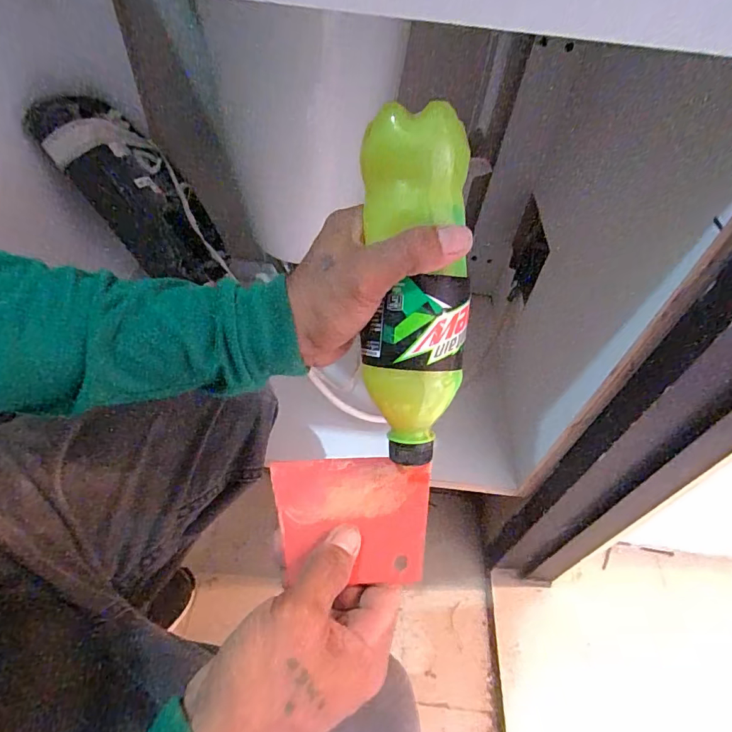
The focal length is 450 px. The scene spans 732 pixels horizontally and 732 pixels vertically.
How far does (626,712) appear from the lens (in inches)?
23.79

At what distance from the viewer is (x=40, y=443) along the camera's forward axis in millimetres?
368

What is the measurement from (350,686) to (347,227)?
0.264 m

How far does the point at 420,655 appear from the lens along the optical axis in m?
0.630

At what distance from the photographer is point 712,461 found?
1.309 ft

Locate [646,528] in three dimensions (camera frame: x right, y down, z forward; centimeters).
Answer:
(46.3, 26.9, 75.1)

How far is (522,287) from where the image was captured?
0.646 m

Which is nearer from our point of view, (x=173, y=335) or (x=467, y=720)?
(x=173, y=335)

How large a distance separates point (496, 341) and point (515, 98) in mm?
313

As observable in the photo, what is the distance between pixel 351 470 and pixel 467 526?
19.10 inches

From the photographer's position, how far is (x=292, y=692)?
0.216 m

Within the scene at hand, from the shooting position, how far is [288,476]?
32.0cm

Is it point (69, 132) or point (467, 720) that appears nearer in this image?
point (69, 132)

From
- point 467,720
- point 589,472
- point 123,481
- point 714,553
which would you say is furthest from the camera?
point 714,553

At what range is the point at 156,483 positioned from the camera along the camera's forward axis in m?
0.395

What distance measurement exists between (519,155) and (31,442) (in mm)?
618

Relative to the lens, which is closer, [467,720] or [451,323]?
[451,323]

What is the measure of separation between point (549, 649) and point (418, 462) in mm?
527

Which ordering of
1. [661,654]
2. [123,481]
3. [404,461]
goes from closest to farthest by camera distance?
1. [404,461]
2. [123,481]
3. [661,654]

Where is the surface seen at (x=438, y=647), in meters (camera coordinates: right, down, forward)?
(0.101, 0.394, 0.636)

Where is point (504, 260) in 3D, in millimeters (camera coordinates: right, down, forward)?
(222, -170, 730)

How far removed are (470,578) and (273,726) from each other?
0.552 m

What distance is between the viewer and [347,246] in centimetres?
28.5
